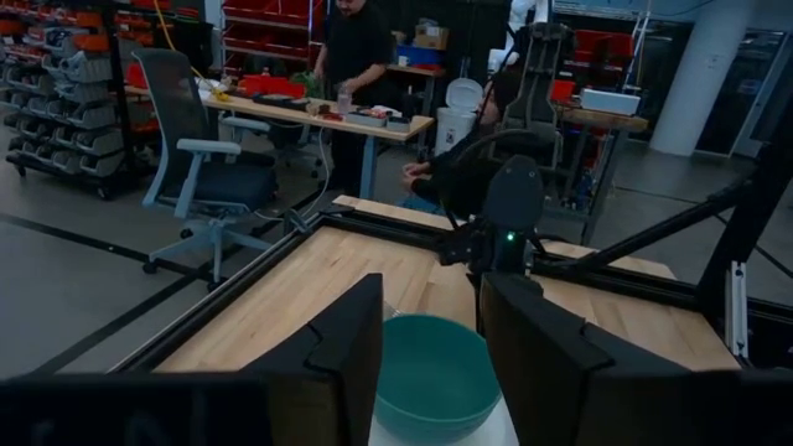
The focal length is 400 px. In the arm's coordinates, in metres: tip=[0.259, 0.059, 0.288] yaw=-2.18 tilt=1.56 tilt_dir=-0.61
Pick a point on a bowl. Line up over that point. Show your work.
Bowl: pixel (434, 378)
Where the gripper would land: below the picture
Offset right in the picture ≈ 0.067 m
Offset up in the picture ≈ 0.272 m
Picture right, in the arm's axes = (cos(yaw), sin(yaw)) = (cos(-2.18), sin(-2.18)) = (-0.572, -0.820)
Picture up, in the arm's axes = (-sin(yaw), cos(yaw)) = (0.820, -0.572)
Move = offset right * picture right + offset up * picture up = 0.067 * (-0.572, -0.820) + 0.272 * (0.820, -0.572) = (0.185, -0.211) m
Target = tip + move = (0.259, 0.059) + (0.185, -0.211) = (0.444, -0.152) m
Distance to move = sqrt(0.185^2 + (-0.211)^2) = 0.281 m
Already lined up (within 0.02 m)? 0.281 >= 0.02, so no
